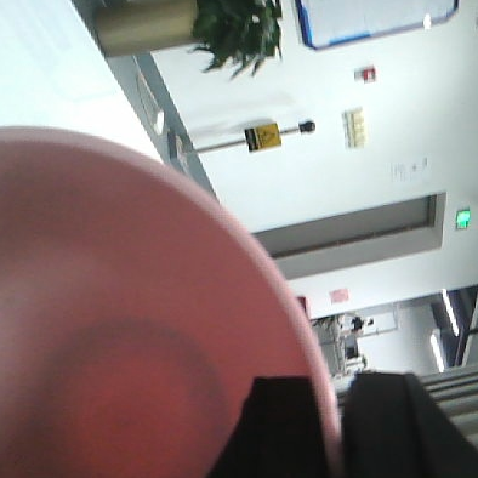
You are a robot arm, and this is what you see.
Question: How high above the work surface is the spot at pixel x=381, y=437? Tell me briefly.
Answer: Relative to the work surface, the height of the spot at pixel x=381, y=437 is 20.2 cm.

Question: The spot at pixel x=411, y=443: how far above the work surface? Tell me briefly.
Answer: The spot at pixel x=411, y=443 is 20.7 cm above the work surface.

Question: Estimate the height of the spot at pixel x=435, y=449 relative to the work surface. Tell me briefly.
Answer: Relative to the work surface, the height of the spot at pixel x=435, y=449 is 20.9 cm.

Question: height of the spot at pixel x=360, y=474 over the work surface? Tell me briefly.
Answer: Measured up from the work surface, the spot at pixel x=360, y=474 is at 19.8 cm.

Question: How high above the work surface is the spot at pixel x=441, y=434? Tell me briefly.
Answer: The spot at pixel x=441, y=434 is 21.1 cm above the work surface.

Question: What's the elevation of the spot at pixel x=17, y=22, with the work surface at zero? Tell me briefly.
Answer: Measured up from the work surface, the spot at pixel x=17, y=22 is at 0.0 cm.

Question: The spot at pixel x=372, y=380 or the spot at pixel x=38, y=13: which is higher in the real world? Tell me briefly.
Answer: The one that's higher is the spot at pixel x=372, y=380.

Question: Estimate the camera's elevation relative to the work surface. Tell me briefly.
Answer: The camera is 20.0 cm above the work surface.

